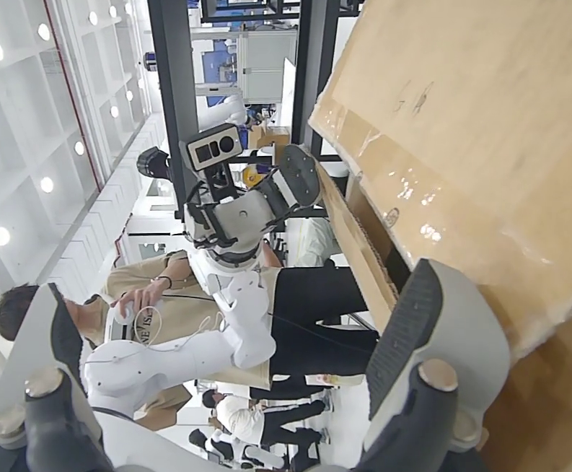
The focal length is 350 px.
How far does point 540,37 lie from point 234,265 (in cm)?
38.8

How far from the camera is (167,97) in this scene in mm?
743

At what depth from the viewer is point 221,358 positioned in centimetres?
63.2

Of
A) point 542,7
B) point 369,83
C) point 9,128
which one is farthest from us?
point 9,128

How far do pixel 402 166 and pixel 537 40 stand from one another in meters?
0.062

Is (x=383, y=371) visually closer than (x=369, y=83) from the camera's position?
Yes

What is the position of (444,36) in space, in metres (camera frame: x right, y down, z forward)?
(0.072, -0.090, 0.165)

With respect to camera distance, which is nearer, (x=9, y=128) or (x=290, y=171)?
(x=290, y=171)

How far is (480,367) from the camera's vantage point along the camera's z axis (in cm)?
7.9

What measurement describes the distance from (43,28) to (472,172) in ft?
20.131

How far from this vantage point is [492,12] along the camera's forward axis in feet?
0.468

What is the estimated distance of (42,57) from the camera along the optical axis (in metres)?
4.394

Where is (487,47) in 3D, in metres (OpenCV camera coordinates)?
(0.077, -0.071, 0.139)

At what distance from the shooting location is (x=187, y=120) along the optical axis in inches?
35.28

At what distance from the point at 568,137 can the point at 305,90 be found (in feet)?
2.999

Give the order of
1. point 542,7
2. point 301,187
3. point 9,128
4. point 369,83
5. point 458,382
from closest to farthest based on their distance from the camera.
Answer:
point 458,382
point 542,7
point 369,83
point 301,187
point 9,128

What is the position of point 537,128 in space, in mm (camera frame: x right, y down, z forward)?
(73, -30, 106)

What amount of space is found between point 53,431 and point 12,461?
0.048 feet

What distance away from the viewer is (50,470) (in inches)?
2.18

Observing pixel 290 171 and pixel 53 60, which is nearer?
pixel 290 171

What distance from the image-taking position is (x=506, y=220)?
0.334 feet

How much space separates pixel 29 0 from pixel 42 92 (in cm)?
117.4

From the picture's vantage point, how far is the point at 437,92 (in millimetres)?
151
